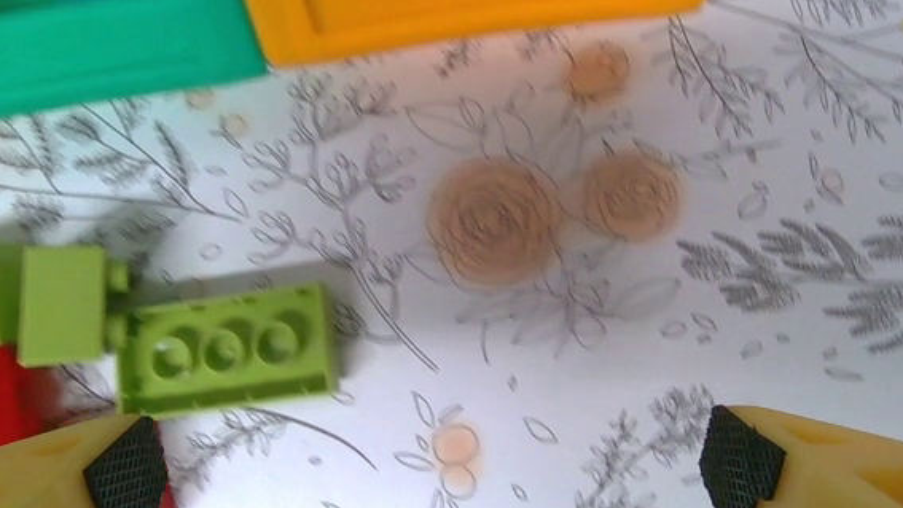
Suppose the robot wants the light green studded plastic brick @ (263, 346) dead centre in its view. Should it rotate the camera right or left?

left

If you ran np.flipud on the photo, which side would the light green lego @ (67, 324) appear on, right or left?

left

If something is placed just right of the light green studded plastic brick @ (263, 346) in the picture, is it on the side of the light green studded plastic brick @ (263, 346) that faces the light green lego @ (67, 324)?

no

